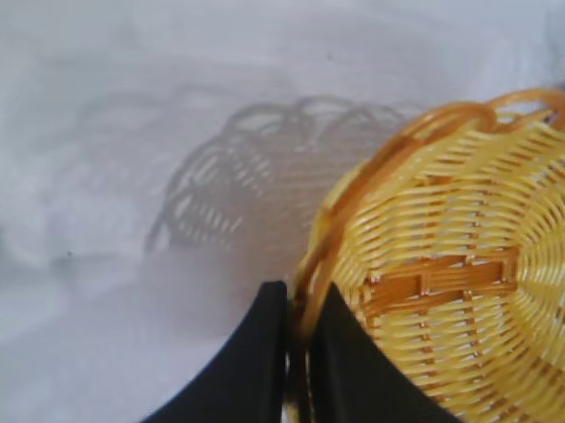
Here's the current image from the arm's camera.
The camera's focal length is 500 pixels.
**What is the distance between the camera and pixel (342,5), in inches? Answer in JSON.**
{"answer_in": 8}

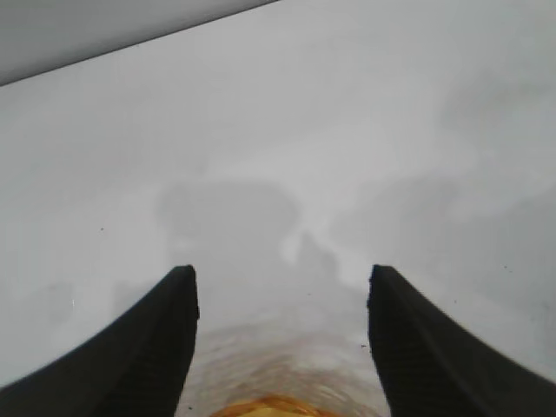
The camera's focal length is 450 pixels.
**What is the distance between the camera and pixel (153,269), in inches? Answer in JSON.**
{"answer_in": 11}

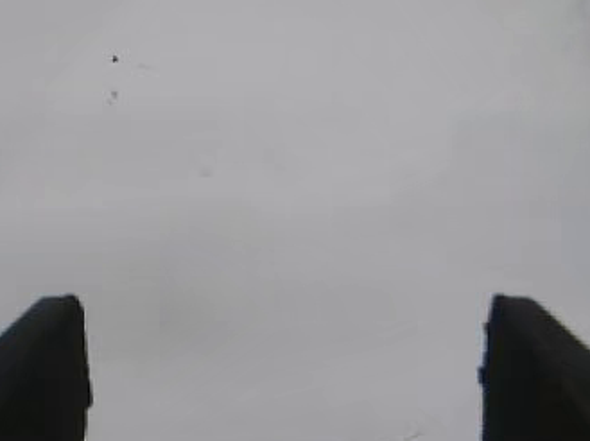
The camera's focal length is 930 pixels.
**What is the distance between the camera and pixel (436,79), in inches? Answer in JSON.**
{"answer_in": 16}

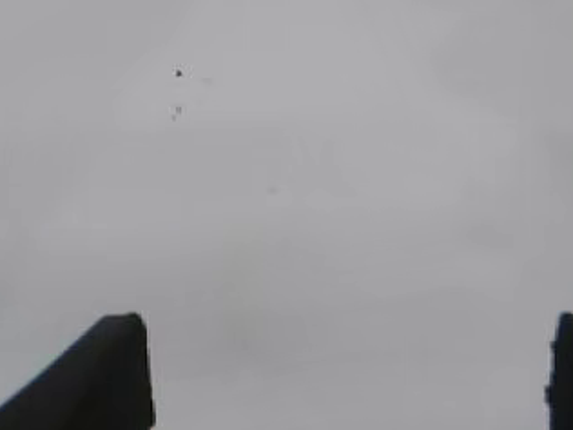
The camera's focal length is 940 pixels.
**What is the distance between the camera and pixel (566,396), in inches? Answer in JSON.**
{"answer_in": 5}

